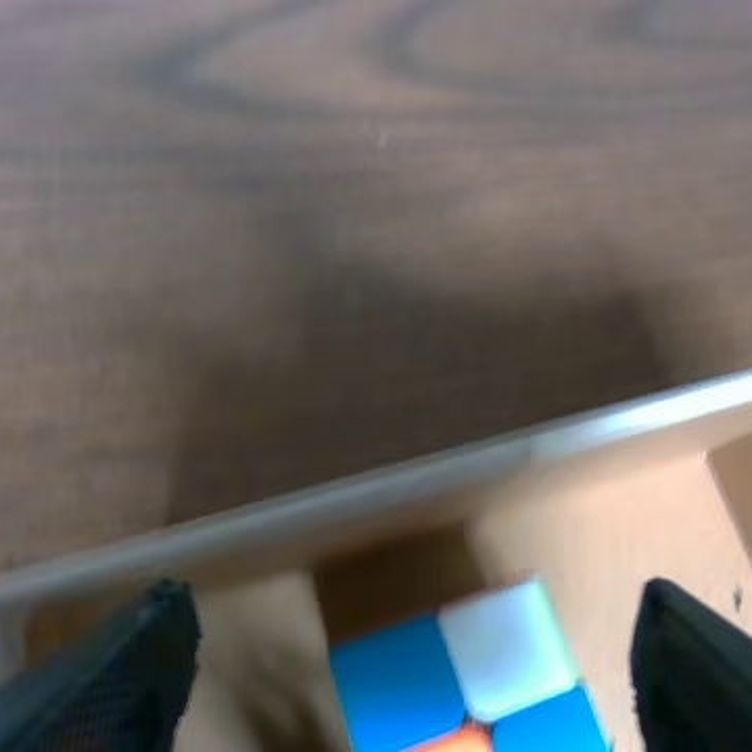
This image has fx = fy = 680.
how much do we translate the arm in the plane normal to the approach direction to target the multicolour cube
No need to be exact. 1 inch to the right / 2 inches down.
At what distance from the camera does the multicolour cube appear? No need to be exact. 6 inches.
